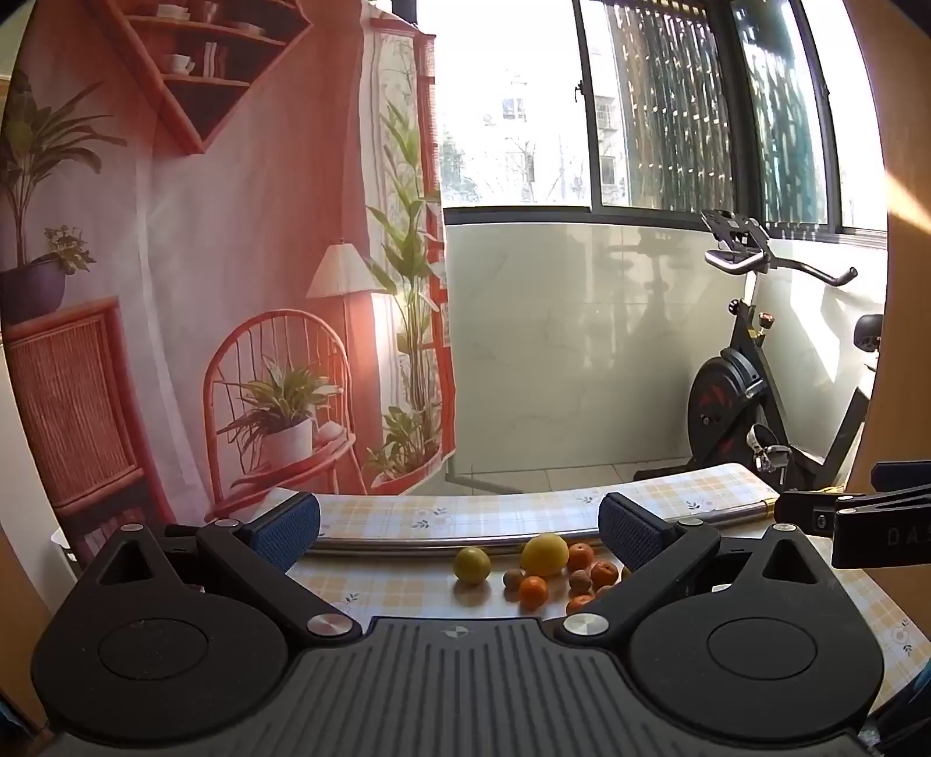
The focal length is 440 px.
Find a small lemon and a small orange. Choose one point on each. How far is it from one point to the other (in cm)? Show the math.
Small lemon: at (473, 566), depth: about 51.2 cm
Small orange: at (531, 592), depth: about 47.0 cm
Difference across the image: about 7.0 cm
Depth difference = 51.2 - 47.0 = 4.2 cm
Straight-line distance = sqrt(difference across the image^2 + depth difference^2) = sqrt(7.0^2 + 4.2^2) = 8.2 cm
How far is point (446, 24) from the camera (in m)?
1.31
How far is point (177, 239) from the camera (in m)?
0.60
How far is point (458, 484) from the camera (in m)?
1.65
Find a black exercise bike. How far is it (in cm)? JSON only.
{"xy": [735, 406], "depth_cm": 120.3}
